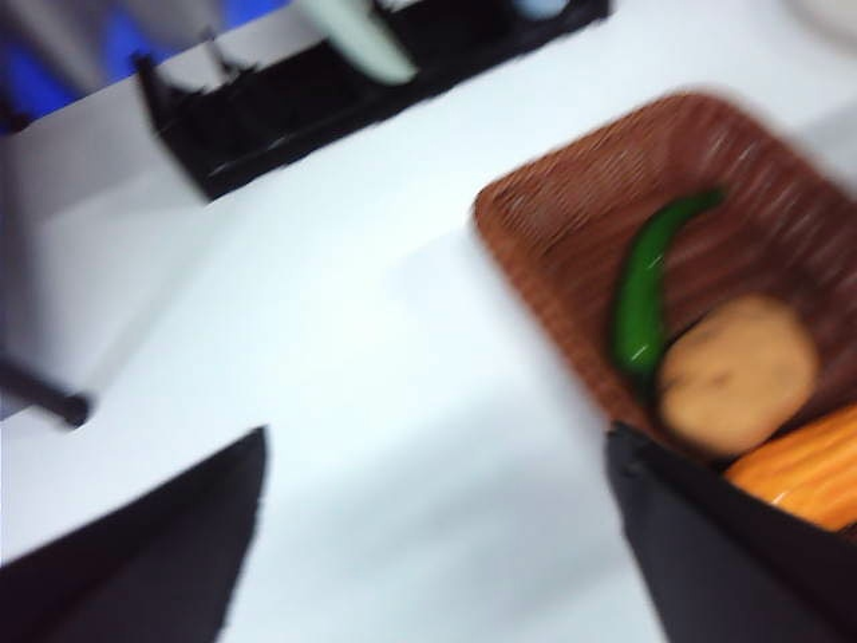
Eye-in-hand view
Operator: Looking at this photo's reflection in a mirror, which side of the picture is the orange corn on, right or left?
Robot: Left.
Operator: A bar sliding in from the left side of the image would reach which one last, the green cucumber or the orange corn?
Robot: The orange corn.
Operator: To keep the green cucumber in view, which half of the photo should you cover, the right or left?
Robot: Left.
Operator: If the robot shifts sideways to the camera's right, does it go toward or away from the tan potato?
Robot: Toward.
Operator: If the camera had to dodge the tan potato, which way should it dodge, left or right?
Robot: Left.
